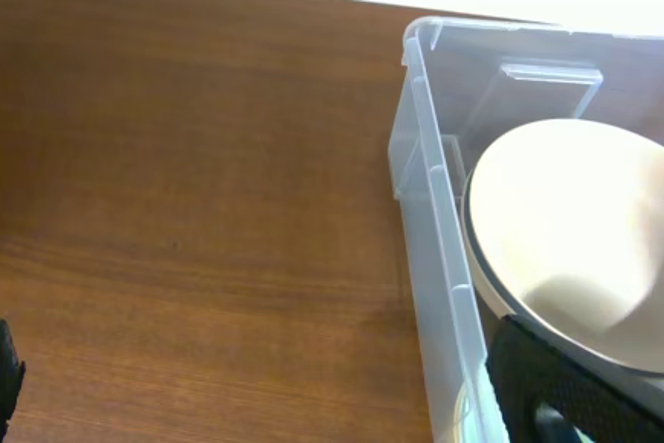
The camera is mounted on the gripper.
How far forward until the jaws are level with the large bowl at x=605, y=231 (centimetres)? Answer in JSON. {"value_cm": 28.2}
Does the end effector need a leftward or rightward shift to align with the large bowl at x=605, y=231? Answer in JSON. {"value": "right"}
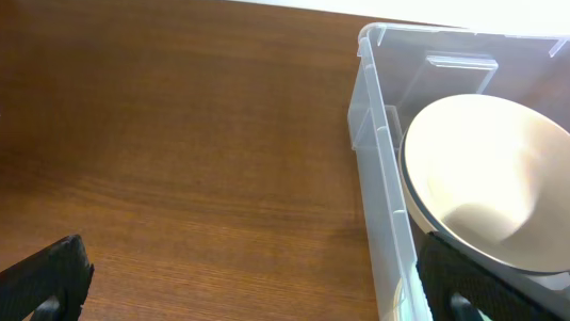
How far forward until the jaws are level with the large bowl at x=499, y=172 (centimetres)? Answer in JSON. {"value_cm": 28.3}
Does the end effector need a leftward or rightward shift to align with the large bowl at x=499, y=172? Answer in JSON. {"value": "right"}
